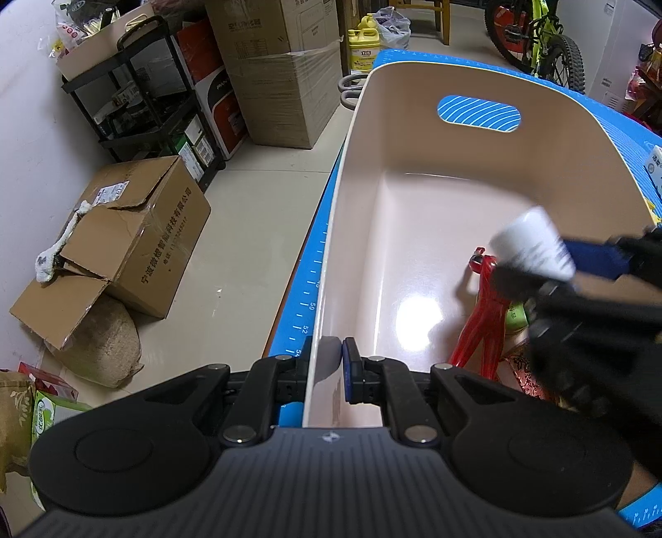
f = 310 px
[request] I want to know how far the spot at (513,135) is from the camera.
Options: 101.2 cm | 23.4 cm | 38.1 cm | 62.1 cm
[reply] 23.4 cm
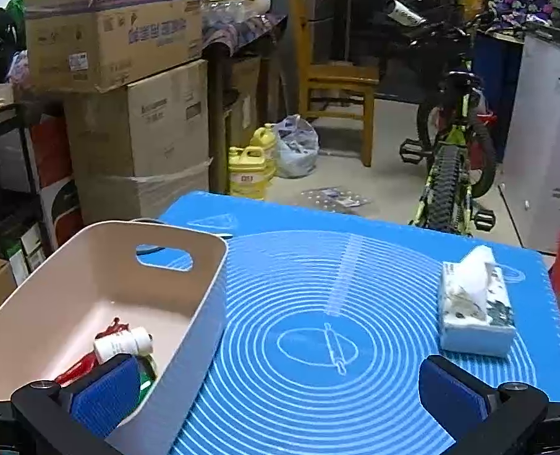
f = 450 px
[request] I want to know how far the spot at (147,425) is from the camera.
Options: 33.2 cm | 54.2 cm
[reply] 33.2 cm
